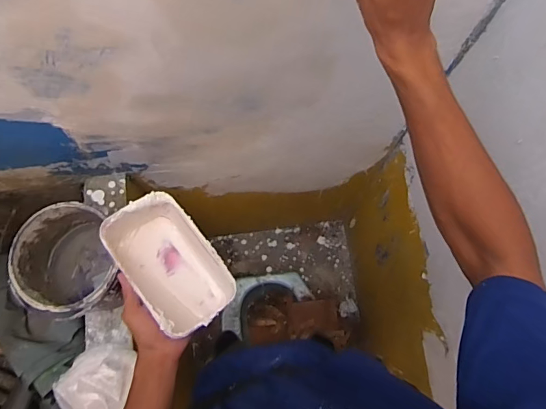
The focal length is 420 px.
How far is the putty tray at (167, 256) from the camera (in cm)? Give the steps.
Endpoints: (127, 204), (209, 322)
Actual size ~ 20.0 cm
Apparent size = sqrt((209 - 127)**2 + (322 - 204)**2) = 144 px
Distance from the camera = focal length * actual size / apparent size = 420 * 20.0 / 144 = 58.3 cm
